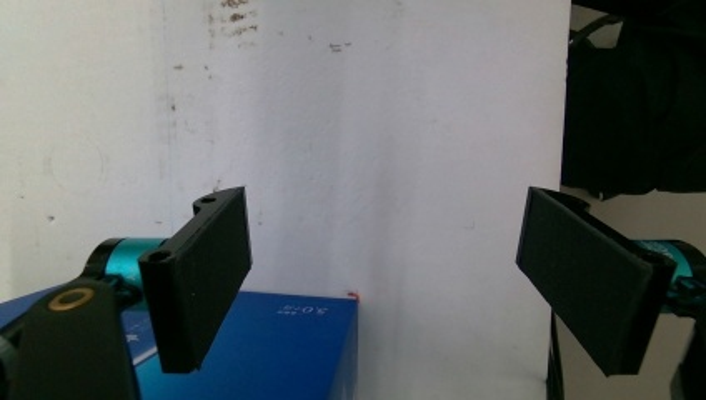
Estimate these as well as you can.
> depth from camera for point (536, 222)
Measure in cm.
9.7 cm
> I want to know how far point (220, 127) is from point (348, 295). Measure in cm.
16.5 cm
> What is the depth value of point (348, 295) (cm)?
28.0 cm
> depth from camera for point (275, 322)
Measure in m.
0.237 m
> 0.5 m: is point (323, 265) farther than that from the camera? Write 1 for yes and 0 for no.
0
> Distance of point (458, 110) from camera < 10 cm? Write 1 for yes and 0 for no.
0
